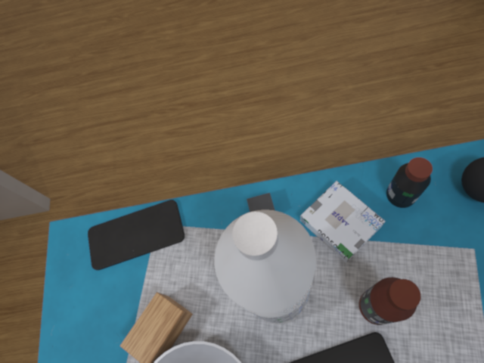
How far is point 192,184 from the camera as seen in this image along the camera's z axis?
149.7cm

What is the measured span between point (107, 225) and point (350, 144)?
3.680 feet

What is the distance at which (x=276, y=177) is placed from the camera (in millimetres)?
1458

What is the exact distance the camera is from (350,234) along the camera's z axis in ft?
1.688

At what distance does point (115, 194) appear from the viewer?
5.016 ft

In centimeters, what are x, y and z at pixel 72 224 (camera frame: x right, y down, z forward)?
(-28.8, 7.4, 61.3)

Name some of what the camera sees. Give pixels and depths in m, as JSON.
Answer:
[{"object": "block", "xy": [156, 329], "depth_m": 0.477}, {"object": "bottle", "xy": [389, 301], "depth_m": 0.375}]

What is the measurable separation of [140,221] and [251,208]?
18.5 cm

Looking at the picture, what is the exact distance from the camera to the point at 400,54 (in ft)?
5.304

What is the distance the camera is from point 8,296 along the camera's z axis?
1411mm

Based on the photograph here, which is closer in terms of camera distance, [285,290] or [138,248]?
[285,290]

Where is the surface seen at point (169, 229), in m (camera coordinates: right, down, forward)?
(-0.115, 0.076, 0.576)

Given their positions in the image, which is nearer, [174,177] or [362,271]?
[362,271]

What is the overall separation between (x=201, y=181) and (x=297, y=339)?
3.464ft

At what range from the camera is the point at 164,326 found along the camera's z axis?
0.478 m

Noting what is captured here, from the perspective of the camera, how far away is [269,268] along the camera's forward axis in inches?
10.30

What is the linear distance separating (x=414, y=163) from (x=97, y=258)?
1.600ft
